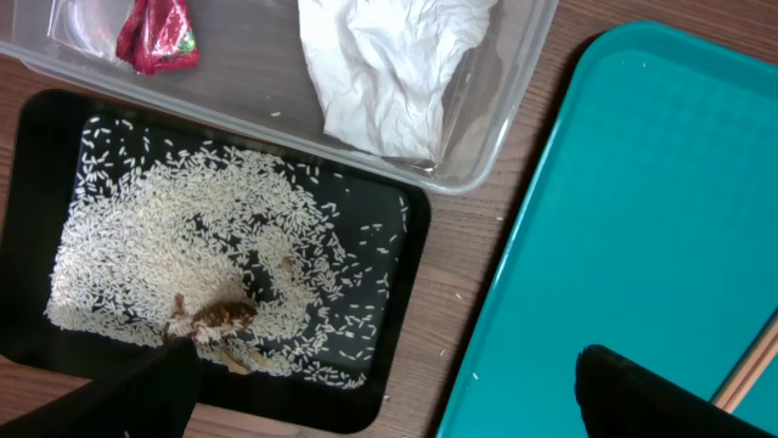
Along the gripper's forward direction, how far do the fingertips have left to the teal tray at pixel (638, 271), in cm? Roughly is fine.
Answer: 19 centimetres.
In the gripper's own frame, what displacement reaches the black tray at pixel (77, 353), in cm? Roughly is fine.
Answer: Left 24 centimetres; down 15 centimetres; forward 16 centimetres.
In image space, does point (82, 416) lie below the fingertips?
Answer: Yes.
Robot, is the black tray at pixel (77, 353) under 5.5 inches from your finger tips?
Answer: No.
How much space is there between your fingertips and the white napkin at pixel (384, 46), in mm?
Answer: 217 millimetres.
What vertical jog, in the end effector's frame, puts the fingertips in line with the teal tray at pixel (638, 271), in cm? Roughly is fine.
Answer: Down 10 centimetres.
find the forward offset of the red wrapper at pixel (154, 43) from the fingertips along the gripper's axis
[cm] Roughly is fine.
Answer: 21 centimetres.
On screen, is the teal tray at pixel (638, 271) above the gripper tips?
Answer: Yes.
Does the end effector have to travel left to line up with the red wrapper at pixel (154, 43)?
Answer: Yes.
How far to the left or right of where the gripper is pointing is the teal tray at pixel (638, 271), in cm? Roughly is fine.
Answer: Right 20 centimetres.
